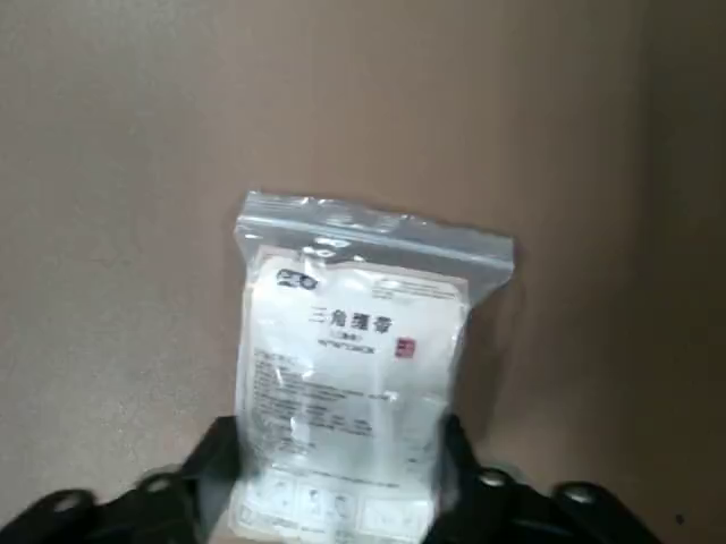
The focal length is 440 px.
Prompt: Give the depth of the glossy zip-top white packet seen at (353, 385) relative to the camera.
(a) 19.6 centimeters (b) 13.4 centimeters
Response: b

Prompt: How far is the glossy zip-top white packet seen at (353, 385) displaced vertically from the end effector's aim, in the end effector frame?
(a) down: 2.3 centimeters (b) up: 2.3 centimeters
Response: b

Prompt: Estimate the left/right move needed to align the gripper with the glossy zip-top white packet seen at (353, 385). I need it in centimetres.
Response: Right: 0.5 centimeters.

